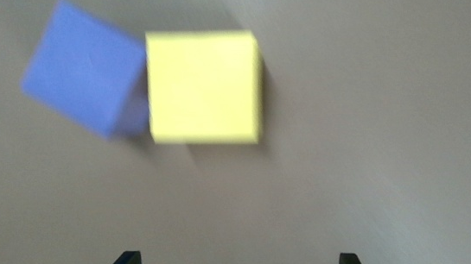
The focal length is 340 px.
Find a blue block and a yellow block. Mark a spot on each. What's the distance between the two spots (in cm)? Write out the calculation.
Blue block: at (85, 68), depth ~ 19.9 cm
Yellow block: at (204, 86), depth ~ 19.6 cm
Offset in the image plane ~ 7.3 cm
Depth offset = 19.9 - 19.6 = 0.3 cm
Total distance = sqrt(offset in the image plane**2 + depth offset**2) = sqrt(7.3**2 + 0.3**2) = 7.3 cm
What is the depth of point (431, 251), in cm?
26.8
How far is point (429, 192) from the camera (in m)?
0.261
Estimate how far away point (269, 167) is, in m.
0.263
